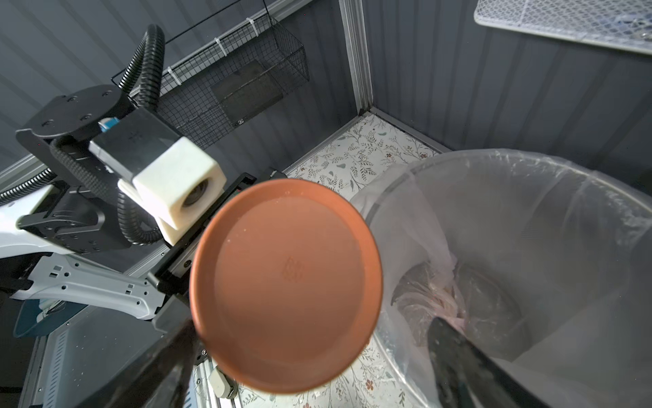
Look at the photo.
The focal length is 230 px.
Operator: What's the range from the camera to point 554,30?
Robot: Depth: 24.0 cm.
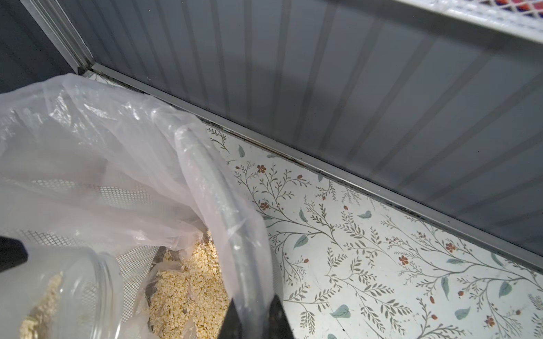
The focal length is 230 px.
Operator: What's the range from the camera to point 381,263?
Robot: Depth: 41.4 cm.
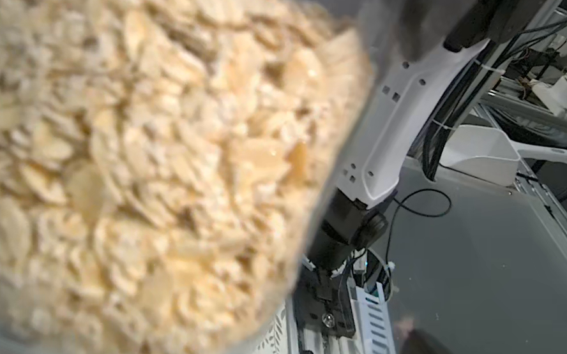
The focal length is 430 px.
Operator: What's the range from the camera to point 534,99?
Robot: Depth: 133.4 cm.
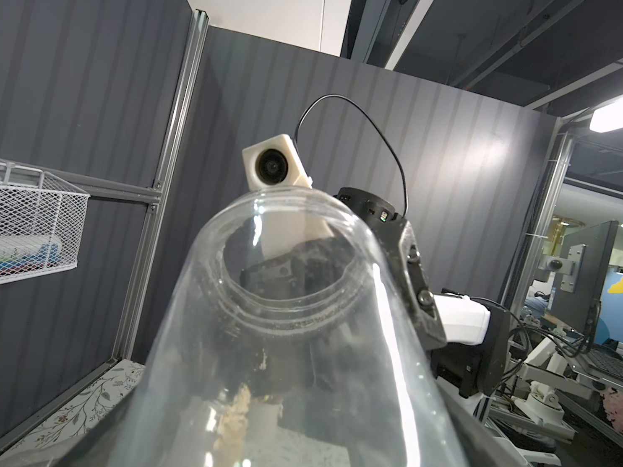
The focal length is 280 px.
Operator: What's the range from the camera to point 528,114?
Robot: Depth: 78.9 cm.
